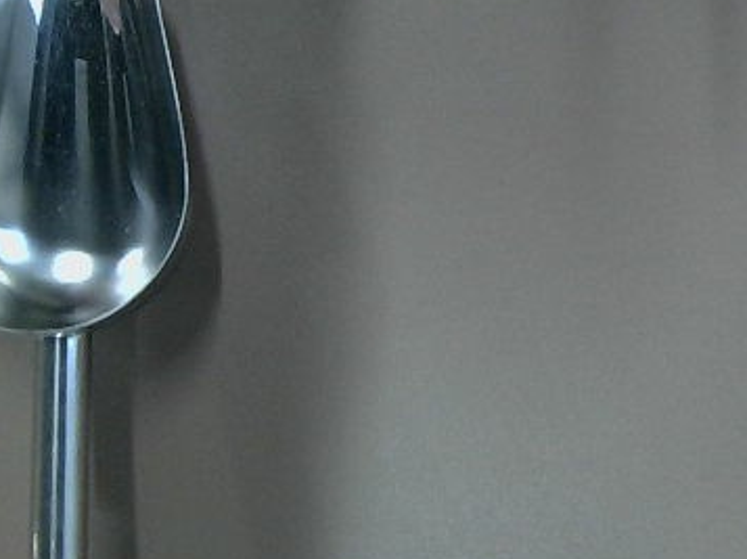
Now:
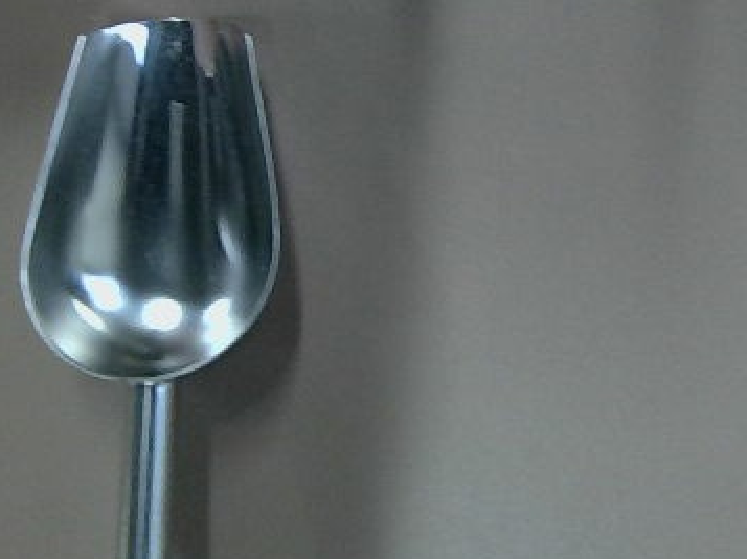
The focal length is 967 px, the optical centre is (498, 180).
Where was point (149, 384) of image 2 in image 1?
[58, 335]
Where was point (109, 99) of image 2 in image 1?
[9, 48]
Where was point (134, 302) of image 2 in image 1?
[43, 255]
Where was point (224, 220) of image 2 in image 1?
[136, 169]
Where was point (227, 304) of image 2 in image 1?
[139, 254]
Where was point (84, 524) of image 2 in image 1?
[5, 489]
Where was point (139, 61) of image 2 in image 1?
[39, 5]
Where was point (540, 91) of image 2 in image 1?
[461, 25]
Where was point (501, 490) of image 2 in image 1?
[434, 435]
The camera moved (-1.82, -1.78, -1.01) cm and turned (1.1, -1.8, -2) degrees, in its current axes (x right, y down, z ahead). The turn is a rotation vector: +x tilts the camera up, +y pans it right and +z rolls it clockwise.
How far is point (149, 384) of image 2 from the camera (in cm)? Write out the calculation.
Same point in image 1: (58, 335)
Lens distortion: small
With the camera's turn undone = (58, 335) rotated by (-1.1, 1.8, 2) degrees = (87, 337)
Disparity in x = 87 - 149 = -62 px
Pixels from centre = 87 - 498 = -411 px
Depth = (focal length · move right - pixels from centre · move ahead) / disparity = (967 · (-1.82) - (-411) · (-1.01)) / (-62) = (-1759.94 - 415.11) / (-62) = -2175.05 / (-62) = 35.1 cm
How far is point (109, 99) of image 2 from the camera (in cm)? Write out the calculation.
Same point in image 1: (9, 48)
Lens distortion: small
With the camera's turn undone = (9, 48) rotated by (-1.1, 1.8, 2) degrees = (52, 53)
Disparity in x = 52 - 109 = -57 px
Pixels from centre = 52 - 498 = -446 px
Depth = (focal length · move right - pixels from centre · move ahead) / disparity = (967 · (-1.82) - (-446) · (-1.01)) / (-57) = (-1759.94 - 450.46) / (-57) = -2210.4 / (-57) = 38.8 cm
